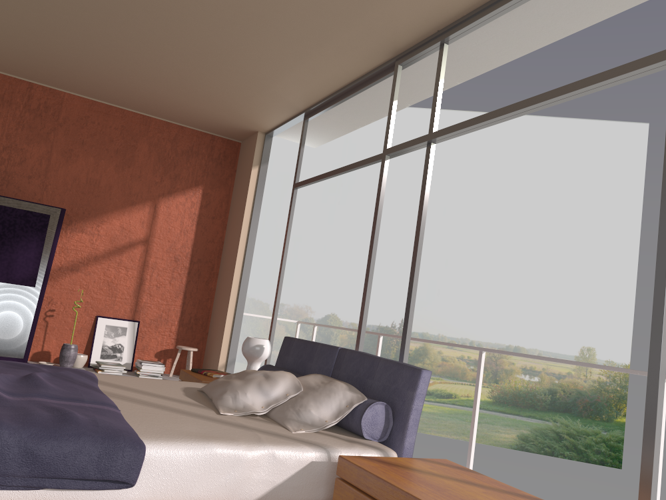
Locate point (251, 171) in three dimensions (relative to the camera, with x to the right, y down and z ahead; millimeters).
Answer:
(-933, -902, 6747)

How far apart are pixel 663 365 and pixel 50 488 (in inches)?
88.5

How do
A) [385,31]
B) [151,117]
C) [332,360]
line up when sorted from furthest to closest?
[151,117], [385,31], [332,360]

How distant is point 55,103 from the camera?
6.34m

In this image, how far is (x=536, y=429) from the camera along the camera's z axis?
21407 millimetres

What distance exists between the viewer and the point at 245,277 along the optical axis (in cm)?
662

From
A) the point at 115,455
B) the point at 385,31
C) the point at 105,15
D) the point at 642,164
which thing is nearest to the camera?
the point at 115,455

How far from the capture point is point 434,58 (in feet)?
14.5

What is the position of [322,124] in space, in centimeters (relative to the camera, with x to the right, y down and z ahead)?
(-12, -133, 625)

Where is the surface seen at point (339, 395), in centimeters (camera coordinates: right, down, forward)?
(3, 73, 296)

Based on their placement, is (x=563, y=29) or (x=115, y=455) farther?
(x=563, y=29)

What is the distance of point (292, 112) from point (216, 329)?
2605 mm

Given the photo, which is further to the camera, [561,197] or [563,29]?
[561,197]

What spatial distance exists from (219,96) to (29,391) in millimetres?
3932

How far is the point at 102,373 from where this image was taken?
19.6ft

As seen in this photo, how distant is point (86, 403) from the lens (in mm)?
2570

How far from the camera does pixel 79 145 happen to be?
6430mm

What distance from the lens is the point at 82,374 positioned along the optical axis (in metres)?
3.42

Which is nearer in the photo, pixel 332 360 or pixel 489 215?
pixel 332 360

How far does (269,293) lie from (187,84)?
18773 mm

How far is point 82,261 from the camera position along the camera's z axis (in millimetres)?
6392

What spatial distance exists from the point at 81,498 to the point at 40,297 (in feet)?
14.0

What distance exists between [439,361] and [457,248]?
14.3 feet
